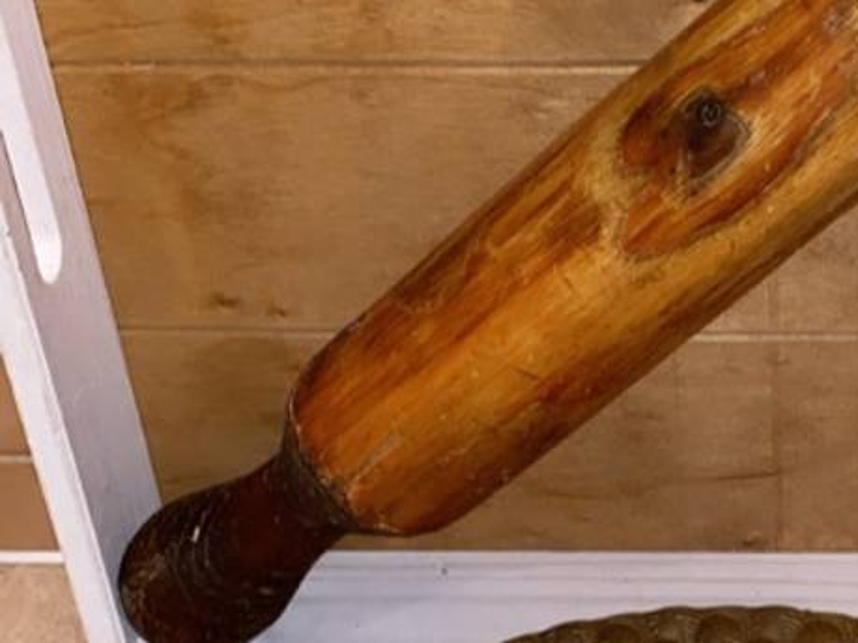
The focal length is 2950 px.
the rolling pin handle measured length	71 millimeters.
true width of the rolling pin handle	47 millimeters.
